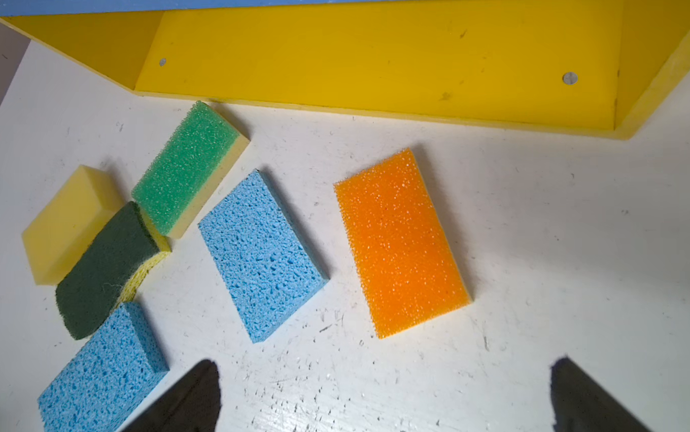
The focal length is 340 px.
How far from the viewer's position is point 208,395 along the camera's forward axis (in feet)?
0.322

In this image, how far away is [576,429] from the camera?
81mm

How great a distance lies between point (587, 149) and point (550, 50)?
0.075 m

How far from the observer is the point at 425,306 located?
235 millimetres

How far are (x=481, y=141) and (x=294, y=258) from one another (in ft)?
0.570

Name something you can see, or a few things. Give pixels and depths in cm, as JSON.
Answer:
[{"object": "orange sponge", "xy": [401, 242], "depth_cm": 25.0}]

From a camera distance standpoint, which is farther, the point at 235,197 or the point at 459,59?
the point at 235,197

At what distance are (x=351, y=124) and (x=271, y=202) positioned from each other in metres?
0.095

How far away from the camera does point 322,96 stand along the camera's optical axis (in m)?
0.310

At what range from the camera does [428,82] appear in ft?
0.882

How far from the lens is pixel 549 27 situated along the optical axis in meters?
0.233

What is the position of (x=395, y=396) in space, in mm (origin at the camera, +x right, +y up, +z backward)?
(37, -118, -252)

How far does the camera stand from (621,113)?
196 mm

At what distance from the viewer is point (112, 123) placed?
0.446 m

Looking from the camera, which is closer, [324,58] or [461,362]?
[461,362]

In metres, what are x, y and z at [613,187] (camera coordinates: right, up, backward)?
(0.182, 0.018, -0.211)

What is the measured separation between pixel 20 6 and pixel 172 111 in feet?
0.458

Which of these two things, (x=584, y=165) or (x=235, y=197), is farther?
(x=235, y=197)
